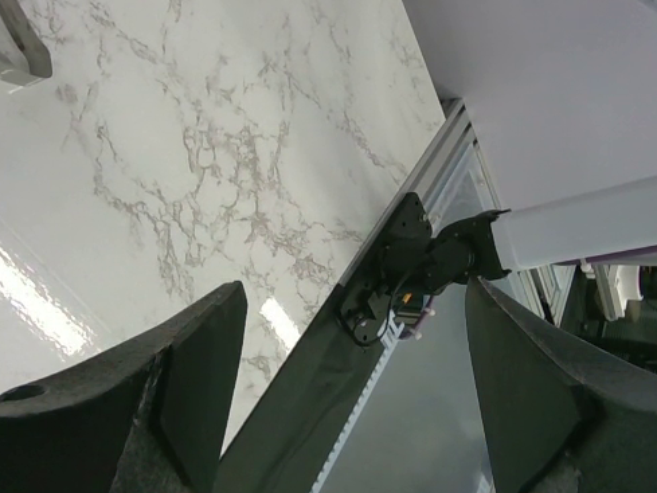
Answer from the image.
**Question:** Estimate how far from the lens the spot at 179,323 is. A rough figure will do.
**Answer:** Maybe 4 inches.

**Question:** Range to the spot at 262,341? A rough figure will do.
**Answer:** Estimated at 18 inches.

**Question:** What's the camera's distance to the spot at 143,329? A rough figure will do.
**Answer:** Close to 15 inches.

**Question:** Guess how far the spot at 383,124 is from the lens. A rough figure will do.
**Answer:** About 24 inches.

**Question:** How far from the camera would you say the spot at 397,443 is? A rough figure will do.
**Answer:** About 25 inches from the camera.

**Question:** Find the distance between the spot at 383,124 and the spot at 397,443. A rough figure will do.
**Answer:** Approximately 15 inches.

